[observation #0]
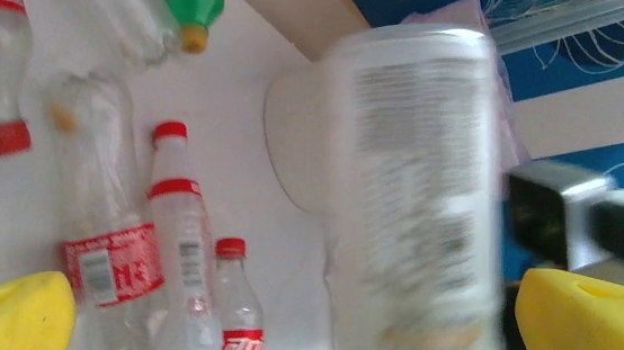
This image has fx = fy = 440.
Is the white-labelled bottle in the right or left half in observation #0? left
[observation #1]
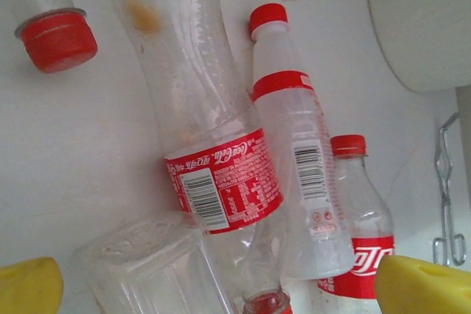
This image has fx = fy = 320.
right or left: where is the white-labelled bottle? right
